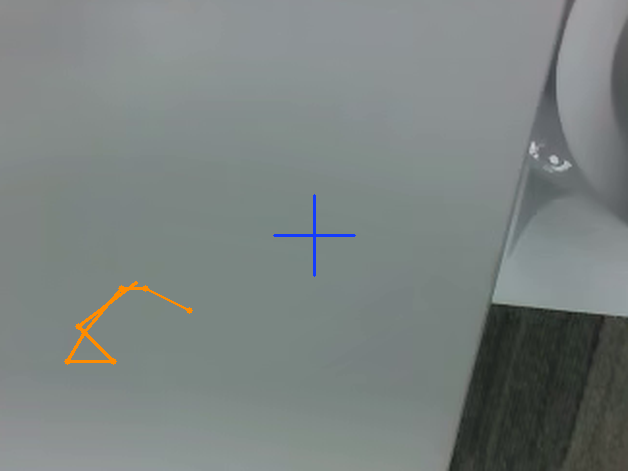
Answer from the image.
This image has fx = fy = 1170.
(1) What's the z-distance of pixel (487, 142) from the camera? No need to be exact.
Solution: around 25cm
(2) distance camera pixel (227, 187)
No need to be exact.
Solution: around 24cm
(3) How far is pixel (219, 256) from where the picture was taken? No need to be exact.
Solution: around 24cm
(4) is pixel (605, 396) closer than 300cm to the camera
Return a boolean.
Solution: true
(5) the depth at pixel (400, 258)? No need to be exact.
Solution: around 25cm
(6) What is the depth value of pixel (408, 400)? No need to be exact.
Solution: around 27cm
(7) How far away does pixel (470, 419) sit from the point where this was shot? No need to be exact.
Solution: around 118cm
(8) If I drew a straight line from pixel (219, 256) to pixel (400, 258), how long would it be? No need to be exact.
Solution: around 4cm
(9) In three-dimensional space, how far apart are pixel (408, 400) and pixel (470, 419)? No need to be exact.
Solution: around 94cm
